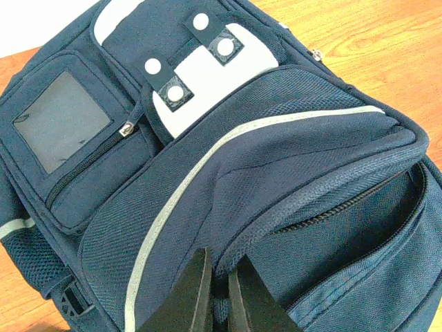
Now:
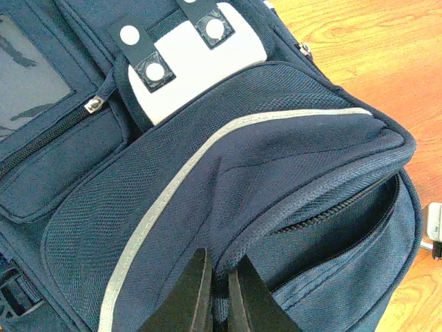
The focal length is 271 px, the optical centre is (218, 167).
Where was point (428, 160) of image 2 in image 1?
out of view
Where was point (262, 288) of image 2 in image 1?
on the gripper
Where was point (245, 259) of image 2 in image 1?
on the gripper
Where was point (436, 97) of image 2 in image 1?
out of view
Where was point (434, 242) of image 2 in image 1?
out of view
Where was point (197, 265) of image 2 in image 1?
on the gripper
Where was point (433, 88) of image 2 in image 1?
out of view
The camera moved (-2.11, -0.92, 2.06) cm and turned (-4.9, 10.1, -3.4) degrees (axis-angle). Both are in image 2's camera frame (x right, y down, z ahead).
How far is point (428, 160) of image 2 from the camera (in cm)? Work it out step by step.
In image 1: out of view, so can't triangulate
Depth by eye ≈ 37.3 cm
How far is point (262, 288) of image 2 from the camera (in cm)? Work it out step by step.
In image 1: it moves with the camera, so can't triangulate
Depth by eye ≈ 6.5 cm
